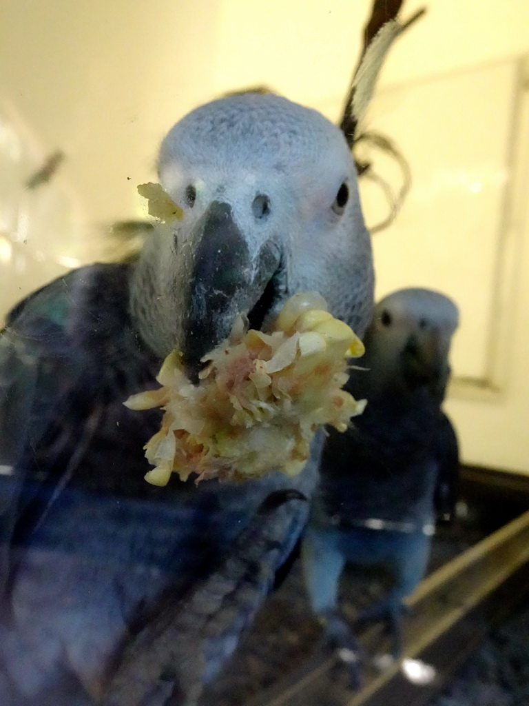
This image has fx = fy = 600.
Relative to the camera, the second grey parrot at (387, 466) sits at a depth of 37 cm.
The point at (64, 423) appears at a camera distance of 22 cm.
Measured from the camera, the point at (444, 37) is 34 cm away.
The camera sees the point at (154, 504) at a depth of 25 cm.
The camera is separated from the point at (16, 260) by 21 cm.
